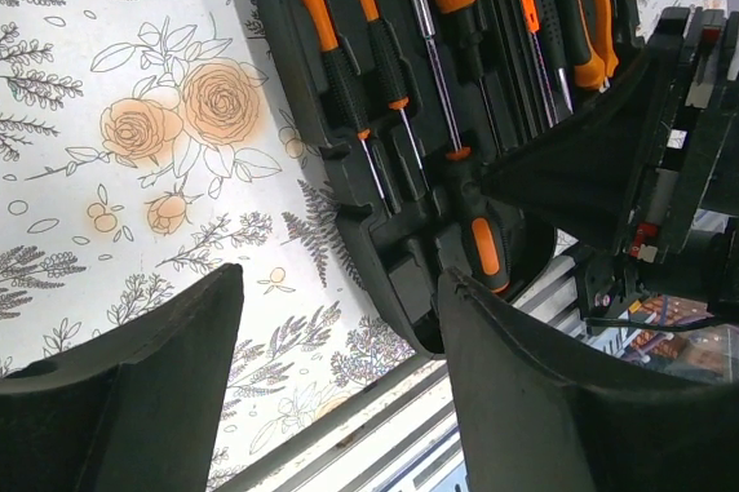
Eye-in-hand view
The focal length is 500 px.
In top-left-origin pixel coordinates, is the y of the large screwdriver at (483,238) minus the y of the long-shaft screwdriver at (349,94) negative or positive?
positive

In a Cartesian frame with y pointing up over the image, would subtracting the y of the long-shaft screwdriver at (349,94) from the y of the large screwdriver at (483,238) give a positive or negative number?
negative

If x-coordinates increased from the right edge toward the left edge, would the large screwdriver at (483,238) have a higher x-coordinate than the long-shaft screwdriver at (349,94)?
no

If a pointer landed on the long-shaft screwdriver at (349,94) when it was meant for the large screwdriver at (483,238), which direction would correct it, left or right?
right

